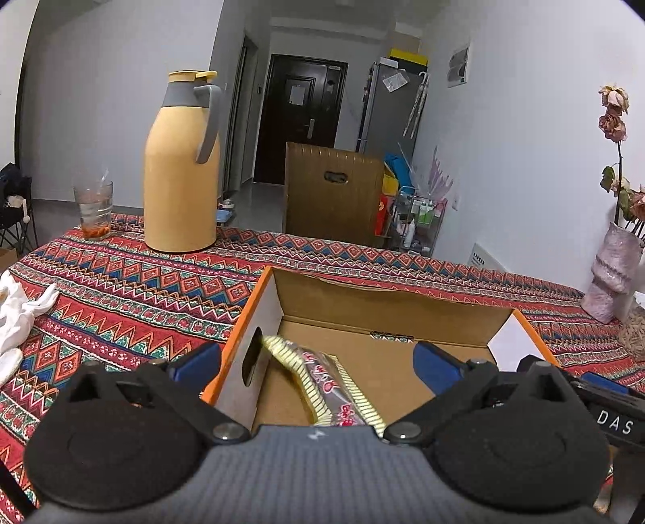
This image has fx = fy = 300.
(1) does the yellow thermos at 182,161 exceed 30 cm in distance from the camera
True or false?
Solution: true
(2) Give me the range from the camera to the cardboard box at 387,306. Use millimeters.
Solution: 347
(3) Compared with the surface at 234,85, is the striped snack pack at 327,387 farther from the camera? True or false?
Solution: false
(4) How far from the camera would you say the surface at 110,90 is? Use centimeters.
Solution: 199.4
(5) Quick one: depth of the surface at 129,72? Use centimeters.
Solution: 194.1
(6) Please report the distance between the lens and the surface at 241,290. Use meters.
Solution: 0.408
